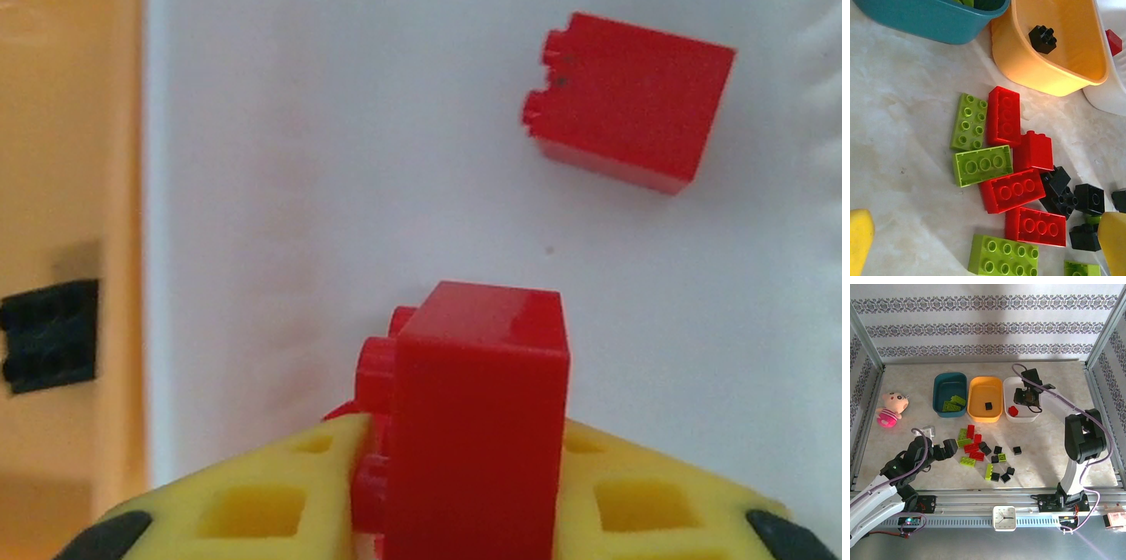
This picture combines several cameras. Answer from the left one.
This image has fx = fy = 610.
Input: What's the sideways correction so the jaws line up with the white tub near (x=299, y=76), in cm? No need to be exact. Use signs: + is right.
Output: -4
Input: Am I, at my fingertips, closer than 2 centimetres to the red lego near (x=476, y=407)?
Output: No
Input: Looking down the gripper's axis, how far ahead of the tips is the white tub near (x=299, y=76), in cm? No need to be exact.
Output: 12
